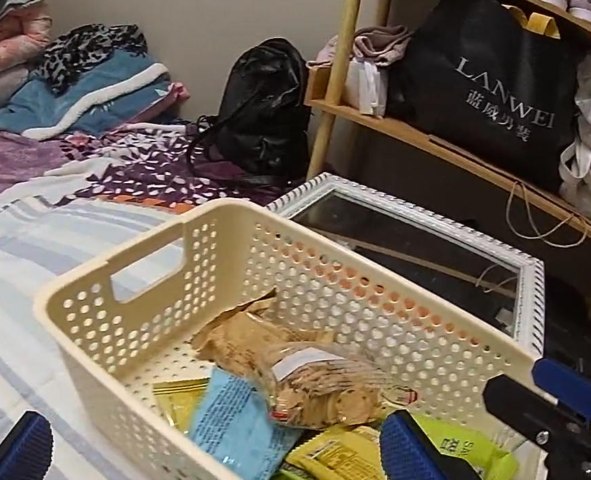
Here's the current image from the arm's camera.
Depth to the spot at <457, 35>, please.
[1] 0.611 m
[2] 0.914 m
[1] 0.611 m
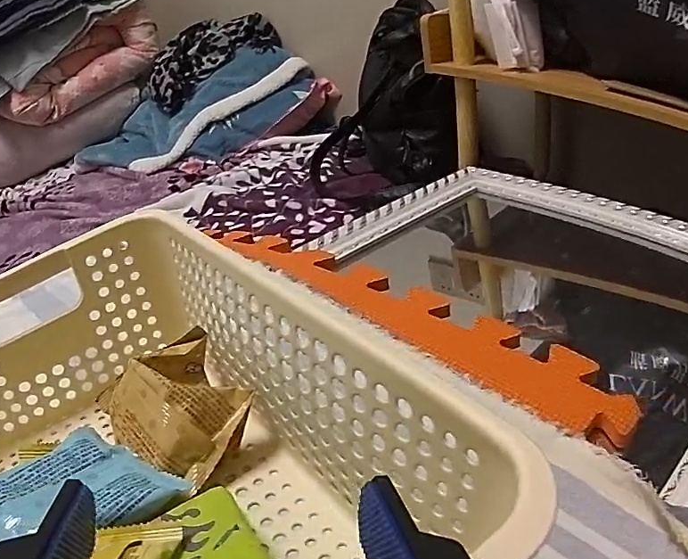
Depth to the spot at <399, 155>, please.
[1] 1.415 m
[2] 0.835 m
[3] 0.492 m
[4] 0.290 m
[2] 0.835 m
